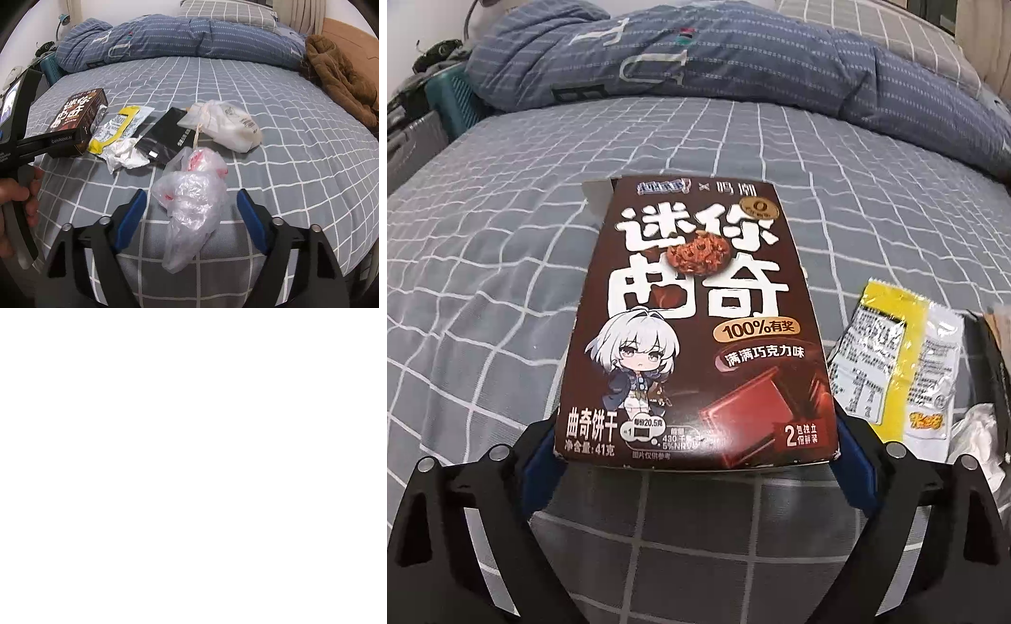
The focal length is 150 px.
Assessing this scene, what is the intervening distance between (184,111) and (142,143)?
9.6 centimetres

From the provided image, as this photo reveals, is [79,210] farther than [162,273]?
Yes

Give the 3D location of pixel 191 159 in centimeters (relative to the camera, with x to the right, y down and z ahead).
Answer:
(-0.2, 0.4, 11.6)

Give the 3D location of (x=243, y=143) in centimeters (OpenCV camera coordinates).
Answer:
(6.1, -1.3, 16.9)

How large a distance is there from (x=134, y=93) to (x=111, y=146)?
20.2 cm

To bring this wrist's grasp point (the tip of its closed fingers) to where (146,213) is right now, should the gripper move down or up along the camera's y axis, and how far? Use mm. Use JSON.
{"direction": "down", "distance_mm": 21}

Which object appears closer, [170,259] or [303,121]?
[170,259]

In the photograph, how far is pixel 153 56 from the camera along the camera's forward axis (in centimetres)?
58.7

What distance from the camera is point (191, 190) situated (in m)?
0.093

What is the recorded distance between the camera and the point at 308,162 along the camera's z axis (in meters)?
0.178

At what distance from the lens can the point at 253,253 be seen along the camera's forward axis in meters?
0.103

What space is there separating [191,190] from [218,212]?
2.4cm

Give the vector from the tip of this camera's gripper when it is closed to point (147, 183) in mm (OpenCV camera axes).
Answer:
(-51, -4, 25)

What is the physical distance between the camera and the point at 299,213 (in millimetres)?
127

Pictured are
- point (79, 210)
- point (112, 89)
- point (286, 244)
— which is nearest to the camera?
point (286, 244)

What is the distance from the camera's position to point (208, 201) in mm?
91

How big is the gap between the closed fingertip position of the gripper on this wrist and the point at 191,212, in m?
0.040

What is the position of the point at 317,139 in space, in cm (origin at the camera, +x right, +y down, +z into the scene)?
(25.0, -3.1, 21.2)

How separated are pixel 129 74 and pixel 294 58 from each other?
0.842 meters

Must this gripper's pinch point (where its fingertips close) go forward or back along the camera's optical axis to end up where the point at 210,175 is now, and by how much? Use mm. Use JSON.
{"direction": "back", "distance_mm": 28}

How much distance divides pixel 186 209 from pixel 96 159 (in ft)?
0.544

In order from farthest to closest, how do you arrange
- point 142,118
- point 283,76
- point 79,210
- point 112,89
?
point 283,76 > point 112,89 > point 142,118 > point 79,210

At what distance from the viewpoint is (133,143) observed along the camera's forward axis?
0.532 feet

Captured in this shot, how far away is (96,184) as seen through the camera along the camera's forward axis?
0.152 m

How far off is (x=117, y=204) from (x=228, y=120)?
0.159 meters

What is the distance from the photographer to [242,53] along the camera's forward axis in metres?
0.549

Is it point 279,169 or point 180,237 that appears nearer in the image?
point 180,237
